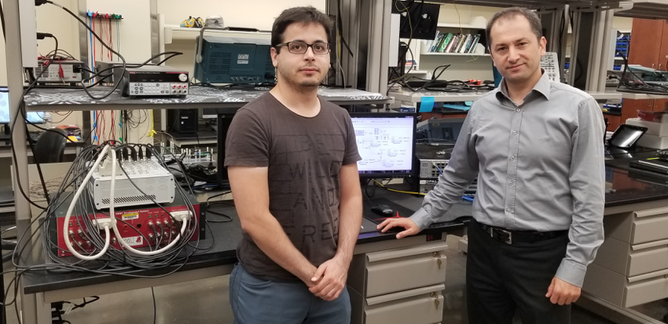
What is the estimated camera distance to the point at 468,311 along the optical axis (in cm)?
199

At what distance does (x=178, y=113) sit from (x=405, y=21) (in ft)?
8.08

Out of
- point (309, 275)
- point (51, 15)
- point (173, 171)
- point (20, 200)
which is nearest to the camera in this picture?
point (309, 275)

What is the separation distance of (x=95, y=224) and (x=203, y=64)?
947 millimetres

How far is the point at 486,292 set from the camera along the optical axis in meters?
1.90

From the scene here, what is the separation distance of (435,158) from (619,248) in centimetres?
96

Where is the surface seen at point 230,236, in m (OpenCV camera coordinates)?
(-0.36, 0.26, 1.92)

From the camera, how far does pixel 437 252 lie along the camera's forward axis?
2123mm

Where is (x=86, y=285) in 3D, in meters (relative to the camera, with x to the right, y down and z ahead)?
(-0.69, 0.34, 1.54)

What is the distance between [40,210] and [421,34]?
72.7 inches

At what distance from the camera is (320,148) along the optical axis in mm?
1512

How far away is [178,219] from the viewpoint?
68.1 inches

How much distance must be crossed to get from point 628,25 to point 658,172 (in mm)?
5237

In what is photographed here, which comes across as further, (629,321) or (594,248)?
(629,321)

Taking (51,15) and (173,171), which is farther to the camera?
(51,15)

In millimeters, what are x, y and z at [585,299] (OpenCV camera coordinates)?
(1386, 755, 3023)

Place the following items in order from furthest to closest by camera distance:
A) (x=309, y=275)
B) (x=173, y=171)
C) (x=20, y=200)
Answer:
(x=173, y=171) → (x=20, y=200) → (x=309, y=275)

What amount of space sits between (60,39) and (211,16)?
1.43 meters

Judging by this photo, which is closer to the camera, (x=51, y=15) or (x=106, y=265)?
(x=106, y=265)

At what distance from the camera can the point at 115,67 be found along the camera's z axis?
2107mm

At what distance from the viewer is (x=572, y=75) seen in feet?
10.3

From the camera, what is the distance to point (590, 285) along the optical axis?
2.77 metres

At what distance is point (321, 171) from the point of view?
60.0 inches
